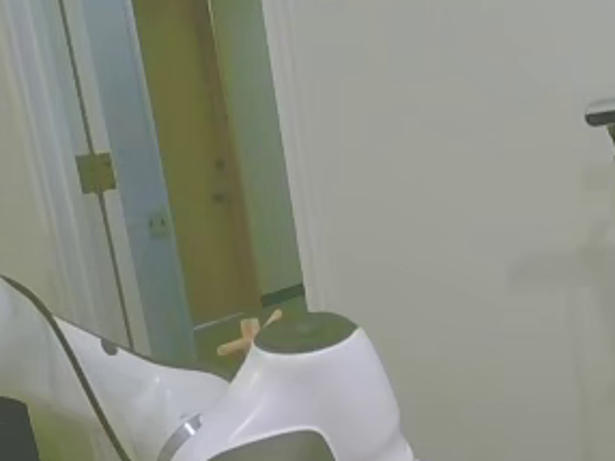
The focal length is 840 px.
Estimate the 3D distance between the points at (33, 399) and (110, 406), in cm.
5.4
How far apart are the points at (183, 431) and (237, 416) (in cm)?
4.5
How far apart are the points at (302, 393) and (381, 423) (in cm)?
6.4
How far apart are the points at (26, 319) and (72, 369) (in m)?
0.07
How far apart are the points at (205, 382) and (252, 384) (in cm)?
9.0
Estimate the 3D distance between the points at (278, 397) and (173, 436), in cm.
8.2
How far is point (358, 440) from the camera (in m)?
0.56
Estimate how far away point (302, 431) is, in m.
0.54
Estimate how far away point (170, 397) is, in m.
0.61
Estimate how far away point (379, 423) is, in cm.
57.2
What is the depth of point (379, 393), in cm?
57.0
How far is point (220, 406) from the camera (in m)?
0.55
